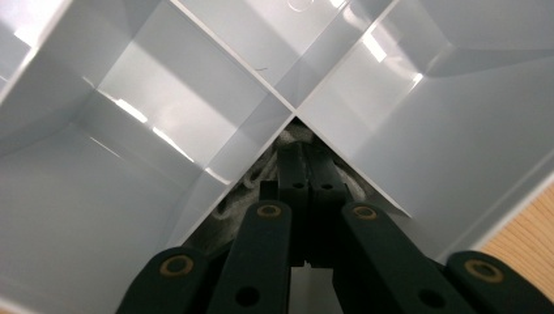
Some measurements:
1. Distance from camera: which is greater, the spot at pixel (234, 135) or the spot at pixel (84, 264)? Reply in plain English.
I think the spot at pixel (234, 135).
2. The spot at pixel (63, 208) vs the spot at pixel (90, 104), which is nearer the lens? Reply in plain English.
Closer: the spot at pixel (63, 208)
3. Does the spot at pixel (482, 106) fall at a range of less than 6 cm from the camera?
no
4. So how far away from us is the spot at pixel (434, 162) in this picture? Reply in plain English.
The camera is 11.4 cm from the spot at pixel (434, 162).
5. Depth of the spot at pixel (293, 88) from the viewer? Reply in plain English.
Its depth is about 10.5 cm.
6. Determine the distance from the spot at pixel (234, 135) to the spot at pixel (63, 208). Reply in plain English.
I'd say 7.3 cm.
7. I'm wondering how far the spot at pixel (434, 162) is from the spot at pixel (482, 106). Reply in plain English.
Approximately 2.9 cm.
